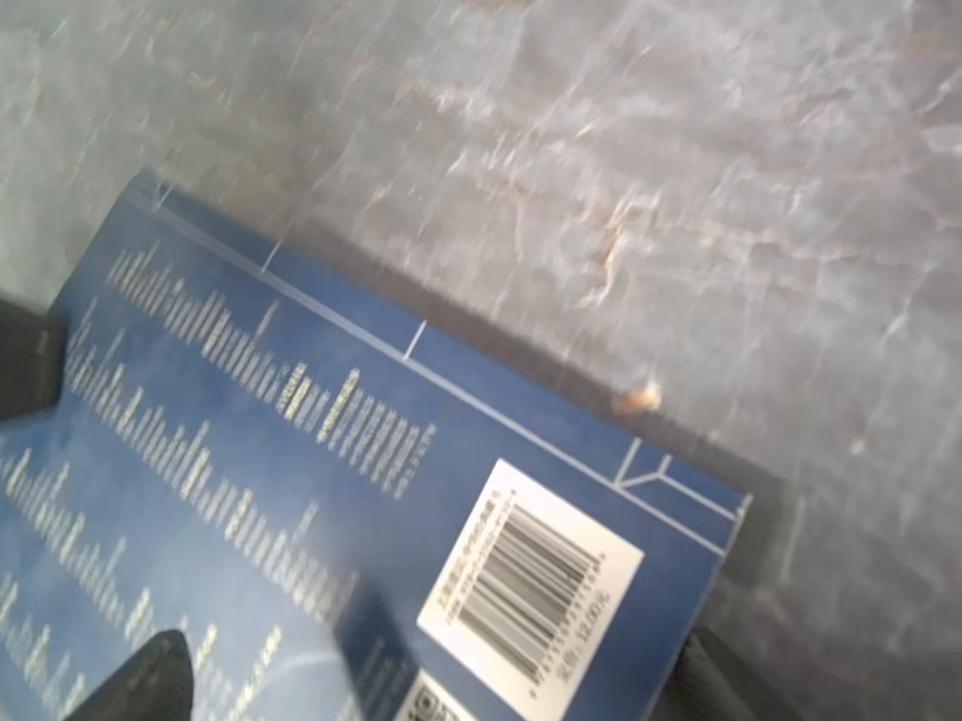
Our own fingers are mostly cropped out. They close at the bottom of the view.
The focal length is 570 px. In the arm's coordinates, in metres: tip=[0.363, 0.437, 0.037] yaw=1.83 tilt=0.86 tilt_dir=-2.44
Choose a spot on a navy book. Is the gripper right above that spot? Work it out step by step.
Navy book: pixel (427, 563)
Where the gripper would land: (459, 664)
Gap right in the picture ≈ -0.006 m
Gap up in the picture ≈ 0.016 m
Picture right, in the arm's axes = (cos(yaw), sin(yaw)) = (cos(1.83), sin(1.83)) = (-0.256, 0.967)
Picture up, in the arm's axes = (-sin(yaw), cos(yaw)) = (-0.967, -0.256)
Move = gap right × picture right + gap up × picture up = -0.006 × (-0.256, 0.967) + 0.016 × (-0.967, -0.256) = (-0.014, -0.010) m
Goal = tip + move = (0.363, 0.437) + (-0.014, -0.010) = (0.349, 0.427) m
Distance to move = √((-0.014)² + (-0.010)²) = 0.017 m
Lined up (within 0.02 m)? 0.017 < 0.02, so yes
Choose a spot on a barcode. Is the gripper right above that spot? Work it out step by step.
Barcode: pixel (535, 570)
Where the gripper would land: (459, 664)
Gap right in the picture ≈ 0.015 m
Gap up in the picture ≈ 0.016 m
Picture right, in the arm's axes = (cos(yaw), sin(yaw)) = (cos(1.83), sin(1.83)) = (-0.256, 0.967)
Picture up, in the arm's axes = (-sin(yaw), cos(yaw)) = (-0.967, -0.256)
Move = gap right × picture right + gap up × picture up = 0.015 × (-0.256, 0.967) + 0.016 × (-0.967, -0.256) = (-0.019, 0.010) m
Goal = tip + move = (0.363, 0.437) + (-0.019, 0.010) = (0.344, 0.447) m
Distance to move = √((-0.019)² + 0.010²) = 0.021 m
Lined up (within 0.02 m)? 0.021 ≥ 0.02, so no
